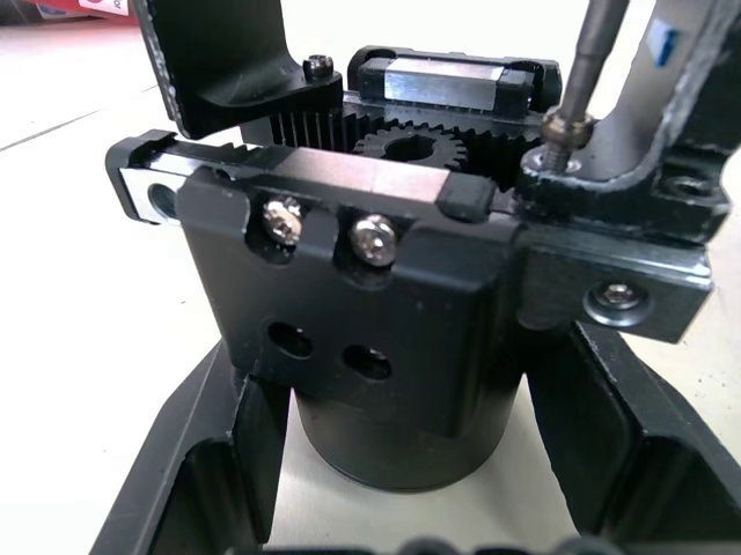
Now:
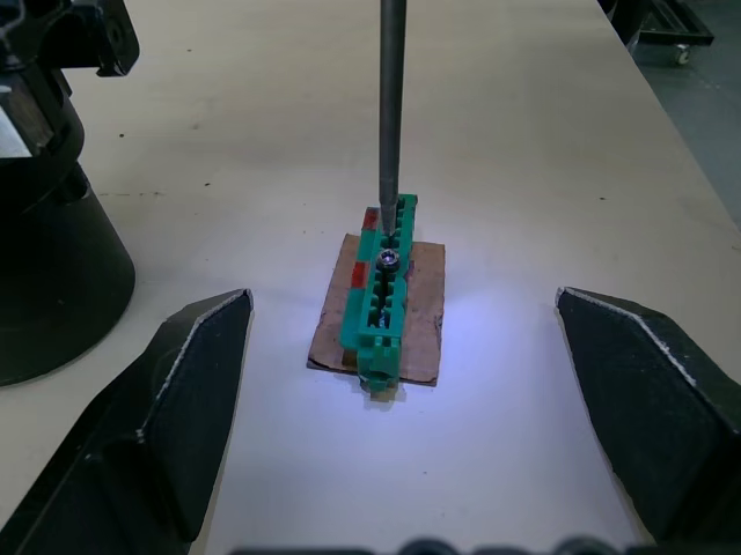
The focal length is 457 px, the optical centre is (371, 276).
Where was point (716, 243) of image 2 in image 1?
out of view
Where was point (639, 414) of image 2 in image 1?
on the gripper
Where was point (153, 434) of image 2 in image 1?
on the gripper
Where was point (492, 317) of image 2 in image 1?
out of view
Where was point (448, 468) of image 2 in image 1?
out of view
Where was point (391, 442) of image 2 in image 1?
out of view
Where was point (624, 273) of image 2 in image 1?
out of view
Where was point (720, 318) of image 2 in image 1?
out of view
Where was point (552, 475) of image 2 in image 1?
out of view
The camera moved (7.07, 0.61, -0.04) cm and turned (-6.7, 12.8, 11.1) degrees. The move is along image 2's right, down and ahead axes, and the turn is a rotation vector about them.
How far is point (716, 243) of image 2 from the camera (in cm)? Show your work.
In image 1: out of view, so can't triangulate
Depth by eye ≈ 12.3 cm
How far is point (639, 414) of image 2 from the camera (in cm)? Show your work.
In image 1: it moves with the camera, so can't triangulate
Depth by eye ≈ 7.1 cm
